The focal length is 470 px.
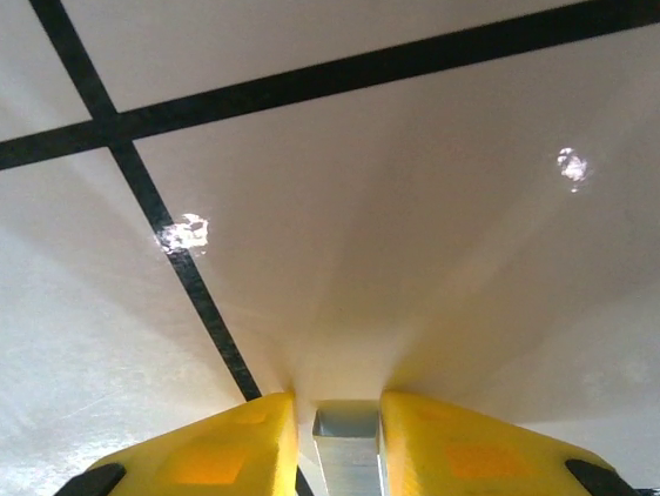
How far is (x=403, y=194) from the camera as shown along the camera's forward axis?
6.4 centimetres

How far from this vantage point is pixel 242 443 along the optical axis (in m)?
0.070

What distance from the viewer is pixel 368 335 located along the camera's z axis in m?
0.081

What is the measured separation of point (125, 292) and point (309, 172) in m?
0.041

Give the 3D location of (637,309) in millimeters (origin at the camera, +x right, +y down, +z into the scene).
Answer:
(48, 10, 72)

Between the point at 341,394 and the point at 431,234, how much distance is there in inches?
1.59

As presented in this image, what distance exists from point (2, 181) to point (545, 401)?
99mm

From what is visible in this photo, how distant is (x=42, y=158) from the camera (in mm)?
66

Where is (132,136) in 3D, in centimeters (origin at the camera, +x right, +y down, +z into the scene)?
(-2.7, -1.5, 6.3)

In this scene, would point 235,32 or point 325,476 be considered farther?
point 325,476

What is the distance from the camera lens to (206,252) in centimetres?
7.3

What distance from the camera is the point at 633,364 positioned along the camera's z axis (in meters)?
0.079

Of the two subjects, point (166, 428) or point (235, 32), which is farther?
point (166, 428)

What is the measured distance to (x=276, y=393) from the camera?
8.9 cm

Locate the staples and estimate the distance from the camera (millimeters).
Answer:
(350, 462), 93 millimeters

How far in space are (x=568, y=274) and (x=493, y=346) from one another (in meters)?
0.018

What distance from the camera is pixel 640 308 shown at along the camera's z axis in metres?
0.072
